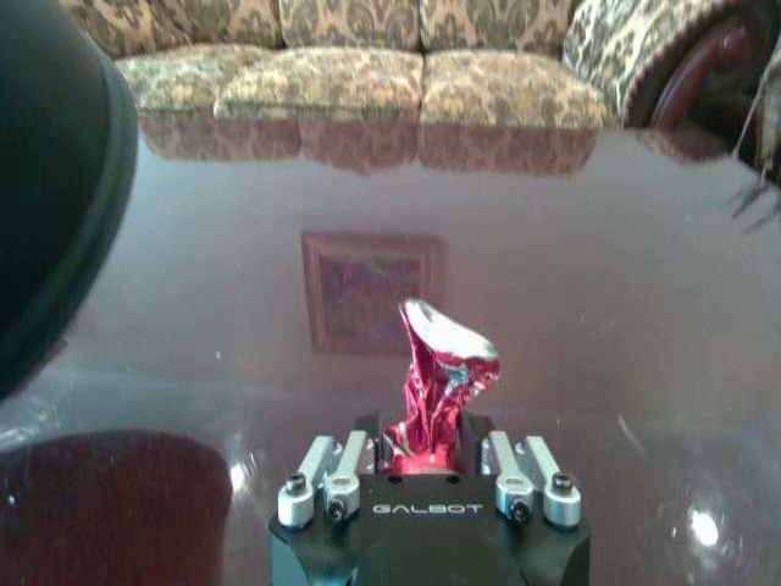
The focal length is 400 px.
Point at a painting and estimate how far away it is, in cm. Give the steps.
Pixel: (359, 275)
Opposite edges: (306, 292), (442, 296)
Size in the image = √((442 - 306)² + (296 - 292)²) = 136 px
Real size ≈ 13.2 cm
Distance = focal length × real size / size in the image = 400 × 13.2 / 136 = 38.8 cm
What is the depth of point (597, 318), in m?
0.363
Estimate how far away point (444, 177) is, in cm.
57.2
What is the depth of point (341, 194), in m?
0.537
